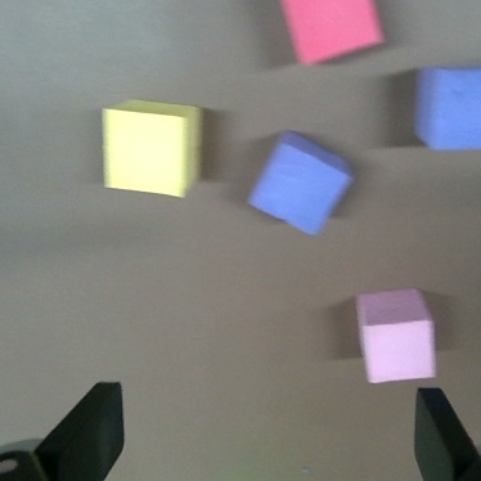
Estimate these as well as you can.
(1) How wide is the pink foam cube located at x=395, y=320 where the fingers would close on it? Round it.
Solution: 7 cm.
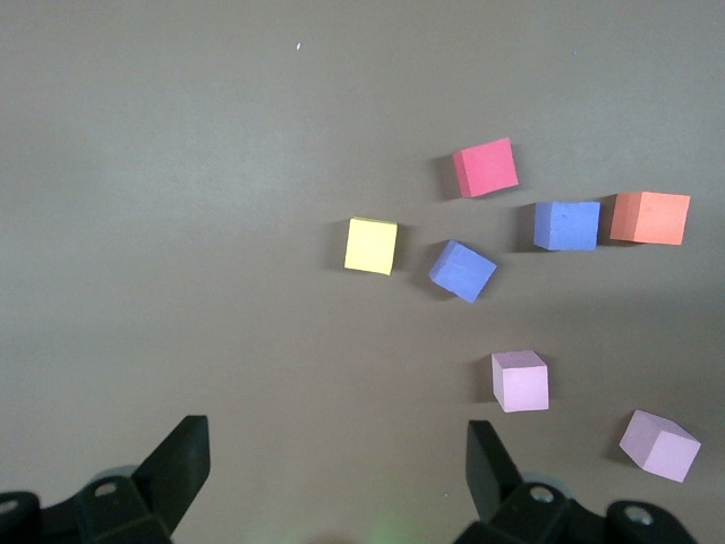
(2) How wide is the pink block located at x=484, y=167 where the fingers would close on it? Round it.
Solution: 7 cm.
